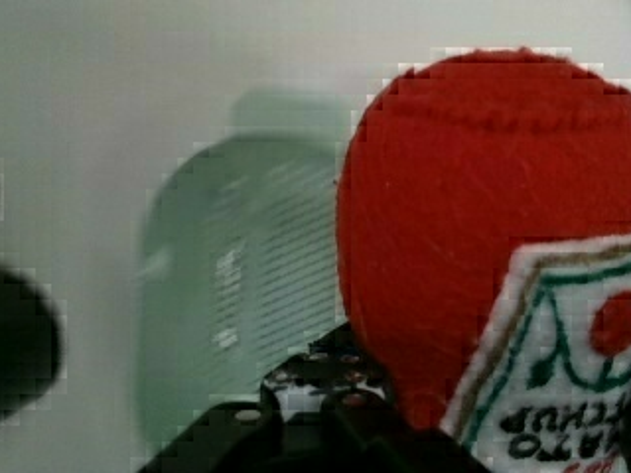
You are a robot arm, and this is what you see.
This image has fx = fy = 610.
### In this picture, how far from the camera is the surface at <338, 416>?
10.5 centimeters

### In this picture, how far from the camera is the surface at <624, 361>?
11.9 centimeters

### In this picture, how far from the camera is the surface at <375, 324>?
12.8 centimeters

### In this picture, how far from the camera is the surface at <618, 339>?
11.7 centimeters

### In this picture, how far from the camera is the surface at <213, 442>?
9.7 centimeters

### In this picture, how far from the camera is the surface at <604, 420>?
12.3 centimeters

